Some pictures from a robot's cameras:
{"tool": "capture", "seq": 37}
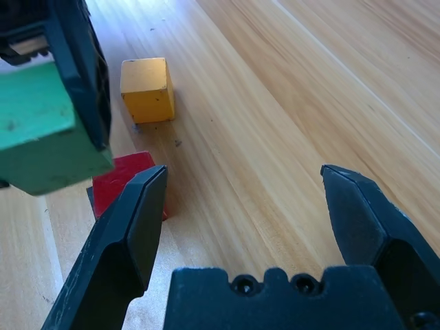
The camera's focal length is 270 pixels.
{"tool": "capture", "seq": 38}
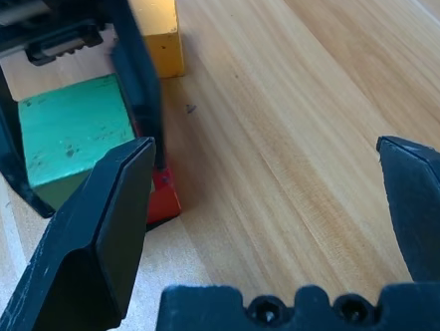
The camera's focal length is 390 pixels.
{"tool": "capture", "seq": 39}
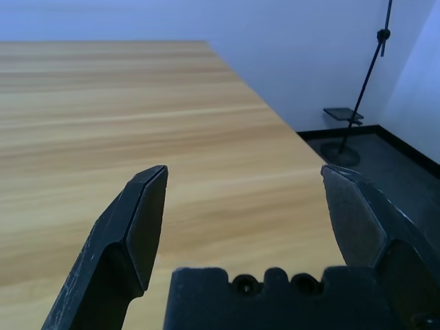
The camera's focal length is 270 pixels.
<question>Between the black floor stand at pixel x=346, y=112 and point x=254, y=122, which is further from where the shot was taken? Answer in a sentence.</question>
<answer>The more distant is the black floor stand at pixel x=346, y=112.</answer>
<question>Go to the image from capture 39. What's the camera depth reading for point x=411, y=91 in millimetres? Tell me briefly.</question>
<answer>1835 millimetres or so.</answer>
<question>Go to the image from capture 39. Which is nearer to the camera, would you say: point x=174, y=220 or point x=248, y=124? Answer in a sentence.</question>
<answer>Point x=174, y=220 is closest.</answer>
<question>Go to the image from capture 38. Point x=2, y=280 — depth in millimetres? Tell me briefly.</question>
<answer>205 millimetres, roughly.</answer>
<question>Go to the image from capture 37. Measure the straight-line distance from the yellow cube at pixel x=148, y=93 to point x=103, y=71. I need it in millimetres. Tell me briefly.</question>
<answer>Straight line: 97 millimetres.</answer>
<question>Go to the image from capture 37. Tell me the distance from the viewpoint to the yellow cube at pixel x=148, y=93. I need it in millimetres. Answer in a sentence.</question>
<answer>Its depth is about 223 millimetres.</answer>
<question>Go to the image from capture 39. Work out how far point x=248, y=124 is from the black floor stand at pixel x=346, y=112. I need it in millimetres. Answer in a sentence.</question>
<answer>My estimate is 1689 millimetres.</answer>
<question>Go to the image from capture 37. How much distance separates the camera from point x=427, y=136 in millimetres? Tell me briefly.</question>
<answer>About 240 millimetres.</answer>
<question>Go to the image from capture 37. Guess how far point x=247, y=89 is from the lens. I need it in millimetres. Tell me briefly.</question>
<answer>Approximately 274 millimetres.</answer>
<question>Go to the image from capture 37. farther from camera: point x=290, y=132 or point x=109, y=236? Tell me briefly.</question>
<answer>Looks like point x=290, y=132.</answer>
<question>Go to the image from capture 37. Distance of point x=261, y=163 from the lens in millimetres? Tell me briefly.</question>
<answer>Close to 232 millimetres.</answer>
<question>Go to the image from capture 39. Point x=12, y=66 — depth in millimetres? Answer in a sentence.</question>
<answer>That's 637 millimetres.</answer>
